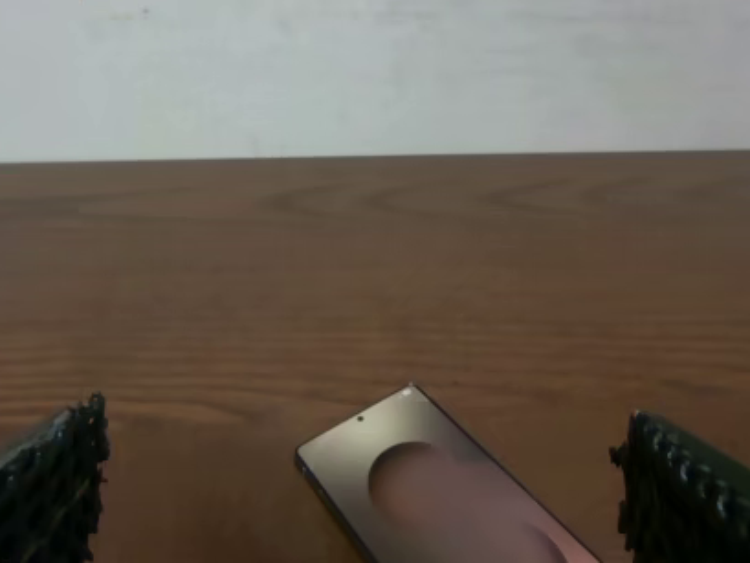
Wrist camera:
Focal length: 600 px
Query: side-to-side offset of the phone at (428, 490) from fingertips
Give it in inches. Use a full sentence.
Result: The off-center distance of the phone at (428, 490) from the gripper centerline is 0.9 in to the right.
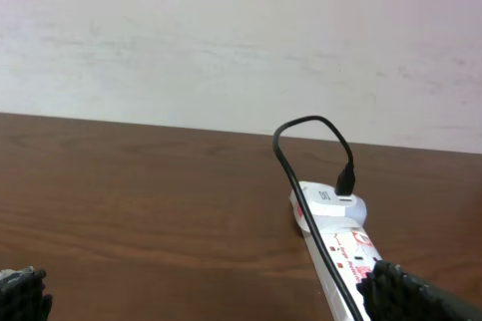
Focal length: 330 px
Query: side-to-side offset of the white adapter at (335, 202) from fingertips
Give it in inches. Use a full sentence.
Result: The off-center distance of the white adapter at (335, 202) from the gripper centerline is 6.1 in to the right.
